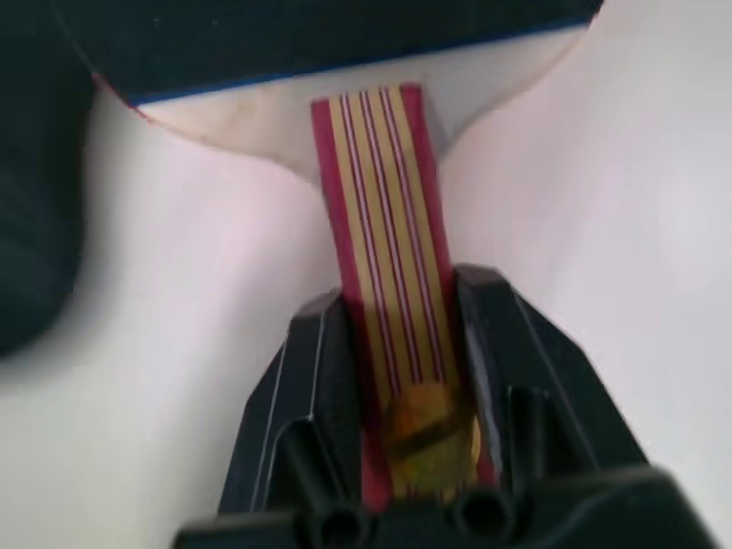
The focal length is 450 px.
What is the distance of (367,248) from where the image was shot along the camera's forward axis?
87 millimetres

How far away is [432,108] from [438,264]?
3.5cm

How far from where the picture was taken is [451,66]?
9.7 cm

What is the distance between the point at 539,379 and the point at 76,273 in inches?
6.46

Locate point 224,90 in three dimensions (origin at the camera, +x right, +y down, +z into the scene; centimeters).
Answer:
(-3.0, -4.1, 10.0)

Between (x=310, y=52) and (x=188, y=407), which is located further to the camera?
(x=188, y=407)

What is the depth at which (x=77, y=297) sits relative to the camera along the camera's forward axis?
16.2cm

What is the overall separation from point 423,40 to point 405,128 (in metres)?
0.021

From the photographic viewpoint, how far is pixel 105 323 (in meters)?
0.161

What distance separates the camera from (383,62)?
0.097 m

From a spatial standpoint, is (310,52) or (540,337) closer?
(540,337)

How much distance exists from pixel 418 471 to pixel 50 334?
0.473 feet

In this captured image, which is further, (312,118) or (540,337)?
(312,118)

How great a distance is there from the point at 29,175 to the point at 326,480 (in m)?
0.164

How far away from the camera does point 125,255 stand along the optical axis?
0.166 metres

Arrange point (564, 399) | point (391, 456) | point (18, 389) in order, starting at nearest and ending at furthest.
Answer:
point (564, 399) < point (391, 456) < point (18, 389)

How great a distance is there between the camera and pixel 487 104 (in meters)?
0.098

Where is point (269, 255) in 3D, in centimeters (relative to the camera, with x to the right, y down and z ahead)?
(-3.3, -0.7, 16.4)

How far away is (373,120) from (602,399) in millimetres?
66

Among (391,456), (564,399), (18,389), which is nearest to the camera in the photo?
(564,399)

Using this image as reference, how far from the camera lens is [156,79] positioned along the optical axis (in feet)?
0.327

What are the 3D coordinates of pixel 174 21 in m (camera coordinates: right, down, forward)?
(-0.040, -0.055, 0.097)

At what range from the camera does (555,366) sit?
0.212 feet
